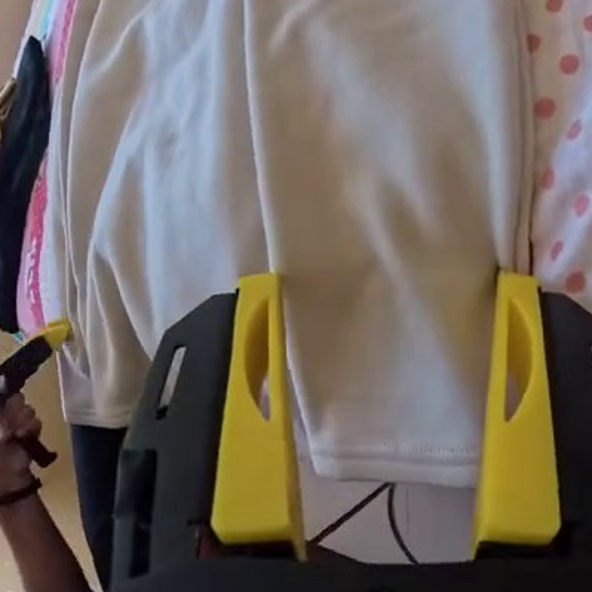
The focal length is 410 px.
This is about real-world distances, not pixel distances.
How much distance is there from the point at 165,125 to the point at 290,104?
0.509ft

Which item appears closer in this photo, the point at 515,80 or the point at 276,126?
the point at 515,80

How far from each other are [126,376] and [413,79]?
1.132 feet

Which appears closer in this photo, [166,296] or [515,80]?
[515,80]

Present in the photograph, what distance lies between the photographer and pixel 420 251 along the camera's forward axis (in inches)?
6.41

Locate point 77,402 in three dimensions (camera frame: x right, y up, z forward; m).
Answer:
(-0.258, -0.121, 0.449)

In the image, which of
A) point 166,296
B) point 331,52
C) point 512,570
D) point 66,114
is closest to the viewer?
point 512,570

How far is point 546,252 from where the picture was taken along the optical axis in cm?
13.8

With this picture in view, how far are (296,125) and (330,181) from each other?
34mm

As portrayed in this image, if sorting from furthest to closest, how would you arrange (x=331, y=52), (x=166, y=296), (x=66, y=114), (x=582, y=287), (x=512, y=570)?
(x=66, y=114), (x=166, y=296), (x=331, y=52), (x=582, y=287), (x=512, y=570)

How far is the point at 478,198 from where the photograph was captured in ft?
0.493

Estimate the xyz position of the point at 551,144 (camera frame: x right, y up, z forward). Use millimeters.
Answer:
(97, 60, 133)

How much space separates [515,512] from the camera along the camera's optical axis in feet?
0.185

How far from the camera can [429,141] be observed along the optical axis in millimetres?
158

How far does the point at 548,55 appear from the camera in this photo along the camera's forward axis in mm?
130

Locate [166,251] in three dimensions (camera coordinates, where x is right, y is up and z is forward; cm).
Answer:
(-9.1, 3.1, 28.6)

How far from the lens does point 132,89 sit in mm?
368

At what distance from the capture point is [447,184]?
15.6 cm

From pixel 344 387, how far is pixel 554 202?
122mm

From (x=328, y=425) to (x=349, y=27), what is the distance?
0.193 metres

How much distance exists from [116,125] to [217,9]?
183 millimetres

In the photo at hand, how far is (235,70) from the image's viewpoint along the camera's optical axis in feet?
0.763

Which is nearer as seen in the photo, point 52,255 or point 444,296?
point 444,296
